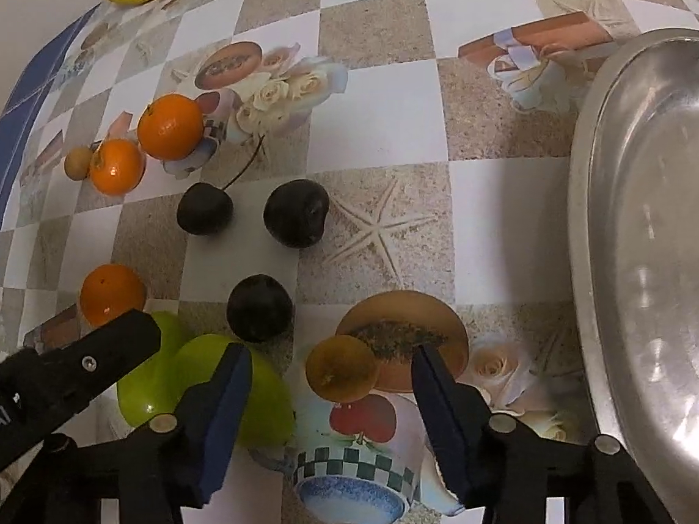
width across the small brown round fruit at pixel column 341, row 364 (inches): 1.0
